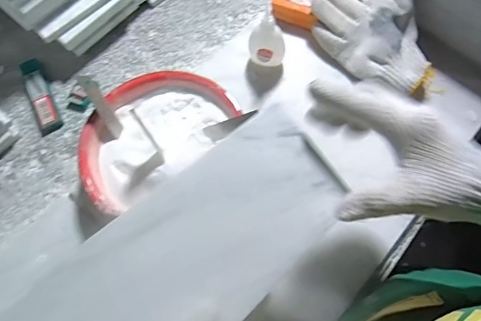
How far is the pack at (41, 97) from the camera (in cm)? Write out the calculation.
Opposite edges: (26, 61), (53, 132)
Physical size ~ 9.2 cm
Size in the image = sqrt((53 - 26)**2 + (132 - 61)**2) = 76 px
Focal length ~ 420 px
Depth = focal length * physical size / size in the image = 420 * 9.2 / 76 = 50.8 cm
